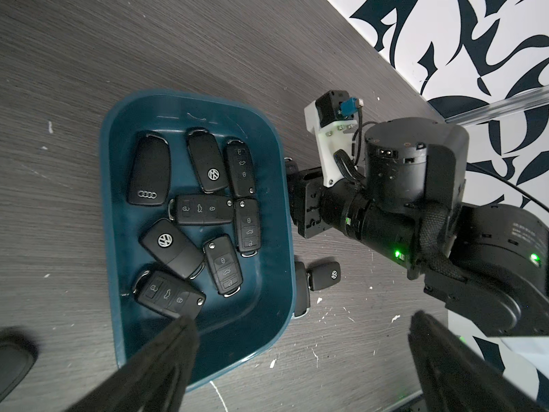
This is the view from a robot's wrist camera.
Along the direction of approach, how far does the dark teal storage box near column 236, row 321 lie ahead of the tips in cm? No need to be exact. 12 centimeters along the approach axis.
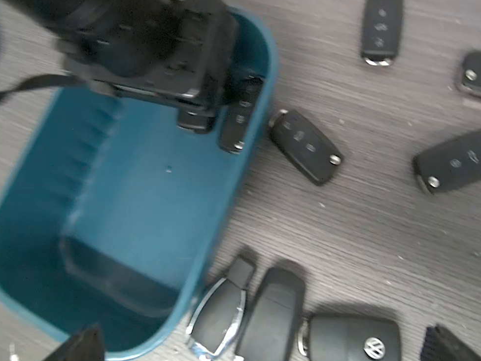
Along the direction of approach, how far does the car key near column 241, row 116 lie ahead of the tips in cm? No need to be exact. 20 centimeters along the approach axis.
